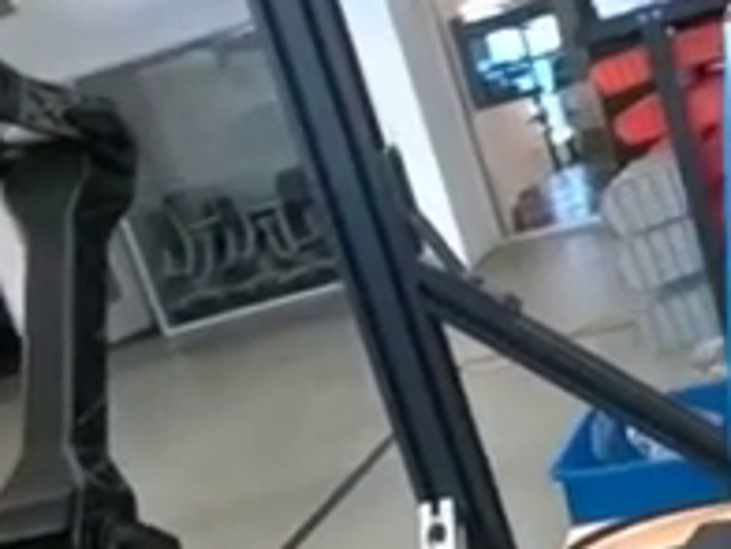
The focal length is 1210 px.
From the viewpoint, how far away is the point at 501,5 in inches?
196.62

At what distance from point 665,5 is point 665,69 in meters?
0.130

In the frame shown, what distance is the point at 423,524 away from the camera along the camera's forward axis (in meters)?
0.663

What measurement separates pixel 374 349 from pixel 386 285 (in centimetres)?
3.6

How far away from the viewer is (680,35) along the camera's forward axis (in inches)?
98.88

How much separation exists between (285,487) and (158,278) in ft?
5.436

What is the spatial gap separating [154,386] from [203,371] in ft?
0.698

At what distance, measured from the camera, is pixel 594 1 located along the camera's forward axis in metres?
2.698

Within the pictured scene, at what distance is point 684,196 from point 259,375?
123.79 inches

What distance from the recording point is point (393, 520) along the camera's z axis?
3490mm

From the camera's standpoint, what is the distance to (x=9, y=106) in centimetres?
77.5

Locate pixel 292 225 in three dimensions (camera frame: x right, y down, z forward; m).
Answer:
(-0.271, -0.196, 5.260)

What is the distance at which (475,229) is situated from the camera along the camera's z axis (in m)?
5.126

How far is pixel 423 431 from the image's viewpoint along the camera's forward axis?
65.2 cm

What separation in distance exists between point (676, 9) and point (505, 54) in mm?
2534

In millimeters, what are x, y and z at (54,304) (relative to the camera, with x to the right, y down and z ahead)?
(-178, 20, 776)

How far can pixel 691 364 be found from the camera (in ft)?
9.203

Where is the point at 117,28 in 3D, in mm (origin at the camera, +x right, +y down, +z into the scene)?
(-963, -994, 5343)
